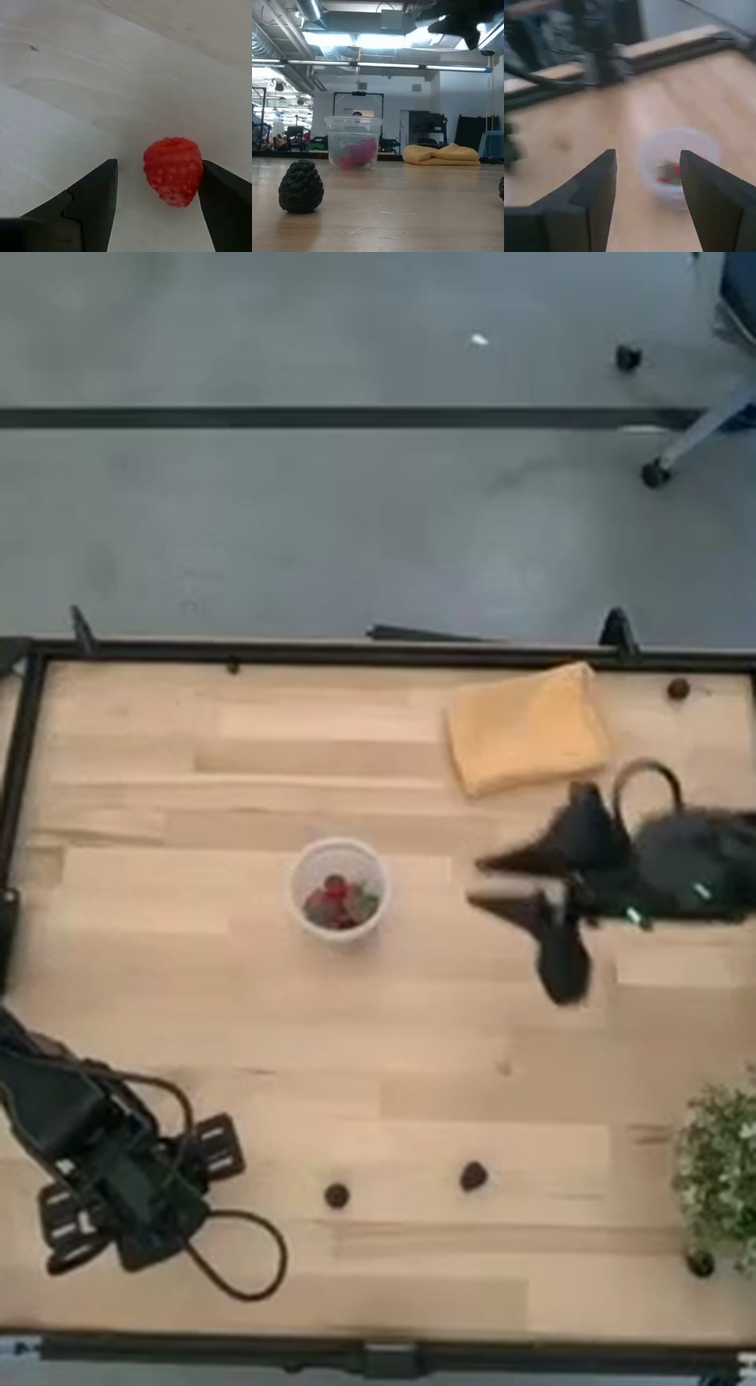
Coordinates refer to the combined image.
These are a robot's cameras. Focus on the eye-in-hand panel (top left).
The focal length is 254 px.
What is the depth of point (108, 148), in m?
0.11
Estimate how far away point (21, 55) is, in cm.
11.3
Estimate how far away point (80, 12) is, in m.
0.11
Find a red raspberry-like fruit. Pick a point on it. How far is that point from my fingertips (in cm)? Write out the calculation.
Where the fingertips would meet: pixel (159, 171), depth ≈ 11.0 cm
Red raspberry-like fruit: pixel (173, 171), depth ≈ 9.5 cm
Ahead = object depth − fingertip depth = 9.5 − 11.0 = -1.5 cm
Right of the fingertips ≈ 0.4 cm
Down from the fingertips ≈ -0.3 cm
Distance = √(ahead² + right² + down²) = √((-1.5)² + 0.4² + (-0.3)²) = 1.6 cm
